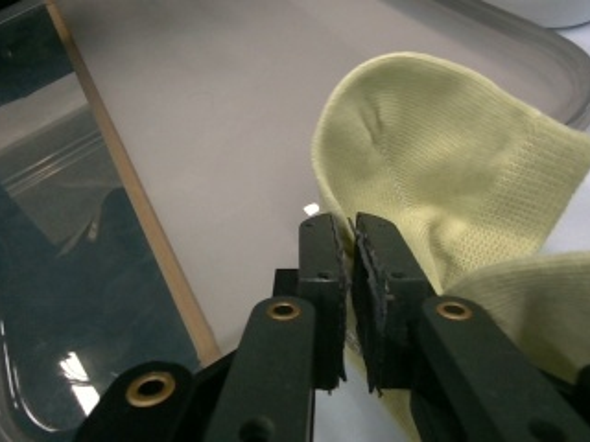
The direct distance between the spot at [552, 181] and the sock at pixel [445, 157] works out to 2 centimeters.
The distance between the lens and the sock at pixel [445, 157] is 9 centimeters.
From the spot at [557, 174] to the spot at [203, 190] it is 12 centimeters.
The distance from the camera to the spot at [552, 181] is 8 centimeters.
